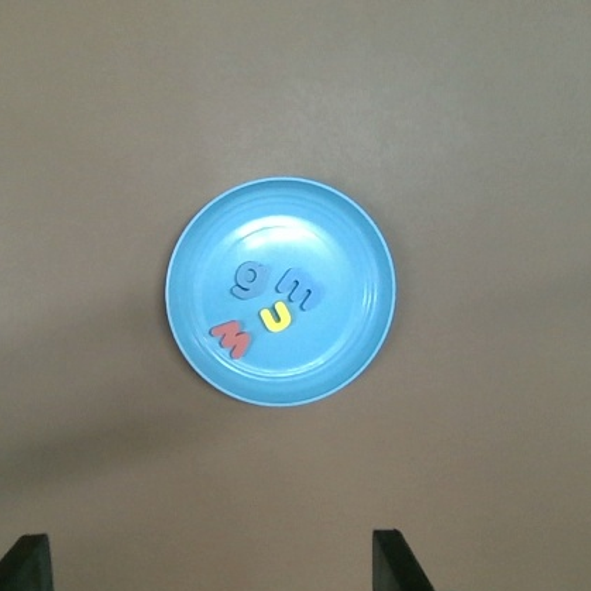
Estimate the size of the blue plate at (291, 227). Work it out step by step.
Actual span ≈ 19.9 cm
Edges: (164, 291), (395, 291)
Span in pixels = 395 − 164 = 231 px
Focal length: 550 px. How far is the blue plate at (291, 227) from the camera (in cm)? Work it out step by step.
Distance = focal length × actual span / span in pixels = 550 × 19.9 / 231 = 47.4 cm
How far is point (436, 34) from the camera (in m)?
0.454
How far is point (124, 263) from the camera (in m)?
0.481
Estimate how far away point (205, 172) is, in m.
0.469
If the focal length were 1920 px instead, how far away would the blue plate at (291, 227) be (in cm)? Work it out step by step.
Distance = focal length × actual span / span in pixels = 1920 × 19.9 / 231 = 165.4 cm
